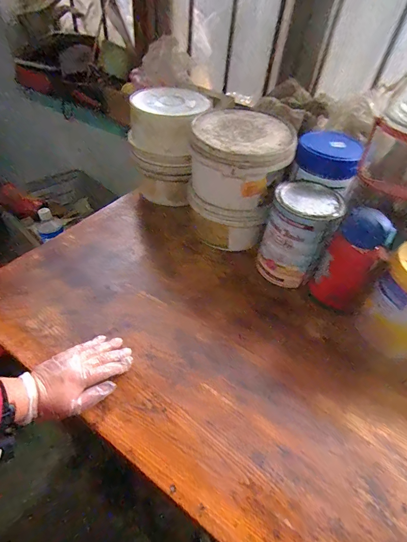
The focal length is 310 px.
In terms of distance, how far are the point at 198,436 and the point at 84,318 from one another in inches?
10.83

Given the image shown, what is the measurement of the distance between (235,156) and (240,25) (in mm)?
467

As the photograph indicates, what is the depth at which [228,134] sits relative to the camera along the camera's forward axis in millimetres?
588

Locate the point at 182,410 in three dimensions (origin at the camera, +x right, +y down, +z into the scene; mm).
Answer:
(-31, 206, 458)

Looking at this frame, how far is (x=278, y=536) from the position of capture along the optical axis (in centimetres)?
36.1

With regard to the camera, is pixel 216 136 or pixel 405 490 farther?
pixel 216 136

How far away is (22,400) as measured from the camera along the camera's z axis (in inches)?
16.06

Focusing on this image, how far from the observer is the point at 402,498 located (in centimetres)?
39.9

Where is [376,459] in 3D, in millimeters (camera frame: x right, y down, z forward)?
(235, 256, 422)

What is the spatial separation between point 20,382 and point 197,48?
928 mm

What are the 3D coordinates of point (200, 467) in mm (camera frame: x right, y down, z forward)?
(-4, 257, 408)

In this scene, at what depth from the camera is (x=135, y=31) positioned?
960 mm

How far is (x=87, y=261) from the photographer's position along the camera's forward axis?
0.636m

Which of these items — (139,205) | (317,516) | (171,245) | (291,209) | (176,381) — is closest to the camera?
(317,516)

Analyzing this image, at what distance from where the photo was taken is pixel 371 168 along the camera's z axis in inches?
23.64

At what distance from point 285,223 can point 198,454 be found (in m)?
0.389

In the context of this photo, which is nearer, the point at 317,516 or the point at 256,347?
the point at 317,516

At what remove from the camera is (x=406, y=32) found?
1.954 feet

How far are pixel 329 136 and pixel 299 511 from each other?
2.006 ft

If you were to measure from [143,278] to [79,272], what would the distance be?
125 mm

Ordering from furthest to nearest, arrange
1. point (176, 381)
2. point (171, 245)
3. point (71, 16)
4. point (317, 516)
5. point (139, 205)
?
point (71, 16)
point (139, 205)
point (171, 245)
point (176, 381)
point (317, 516)

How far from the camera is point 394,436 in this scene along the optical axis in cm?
45.8
